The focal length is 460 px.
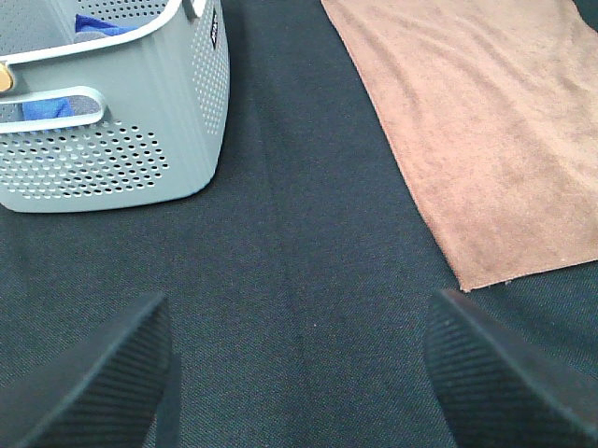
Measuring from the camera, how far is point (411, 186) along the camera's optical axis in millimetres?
458

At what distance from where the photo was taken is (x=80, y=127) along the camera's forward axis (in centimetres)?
37.2

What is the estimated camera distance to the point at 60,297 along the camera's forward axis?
1.334 ft

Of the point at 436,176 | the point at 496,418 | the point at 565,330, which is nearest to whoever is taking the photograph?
the point at 496,418

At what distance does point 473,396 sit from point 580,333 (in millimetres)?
317

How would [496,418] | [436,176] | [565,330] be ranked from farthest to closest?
[436,176] → [565,330] → [496,418]

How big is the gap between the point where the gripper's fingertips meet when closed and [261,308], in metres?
0.272

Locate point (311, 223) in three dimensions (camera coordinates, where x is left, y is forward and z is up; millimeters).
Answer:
(-14, 438, -19)

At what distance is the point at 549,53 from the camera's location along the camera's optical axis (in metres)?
0.569

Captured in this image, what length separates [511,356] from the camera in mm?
85

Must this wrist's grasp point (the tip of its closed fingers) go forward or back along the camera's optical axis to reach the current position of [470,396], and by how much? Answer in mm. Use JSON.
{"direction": "back", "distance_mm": 25}

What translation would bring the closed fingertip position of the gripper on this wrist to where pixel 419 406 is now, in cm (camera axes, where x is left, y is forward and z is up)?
(-8.6, 20.7, -11.1)

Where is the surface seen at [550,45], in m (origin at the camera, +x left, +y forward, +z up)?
(-0.315, 0.578, 0.197)

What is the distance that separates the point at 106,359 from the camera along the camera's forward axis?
8.4cm

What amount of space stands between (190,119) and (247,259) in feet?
0.440

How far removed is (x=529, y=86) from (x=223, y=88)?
0.348 metres

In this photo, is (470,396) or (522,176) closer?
(470,396)

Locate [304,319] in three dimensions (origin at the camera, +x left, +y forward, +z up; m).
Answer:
(-0.006, 0.376, -0.095)

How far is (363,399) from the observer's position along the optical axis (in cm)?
33.3

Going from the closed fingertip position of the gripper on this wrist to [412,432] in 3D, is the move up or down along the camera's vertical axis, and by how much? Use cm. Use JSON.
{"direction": "down", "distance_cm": 12.5}

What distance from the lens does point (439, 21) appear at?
633 millimetres

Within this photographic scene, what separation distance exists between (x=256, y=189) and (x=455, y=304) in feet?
1.223

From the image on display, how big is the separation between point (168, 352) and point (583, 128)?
1.679 ft

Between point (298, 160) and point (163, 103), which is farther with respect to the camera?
point (298, 160)

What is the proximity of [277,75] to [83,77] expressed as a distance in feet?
0.963

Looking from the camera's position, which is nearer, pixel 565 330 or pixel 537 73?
pixel 565 330

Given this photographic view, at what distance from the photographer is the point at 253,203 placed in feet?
1.504
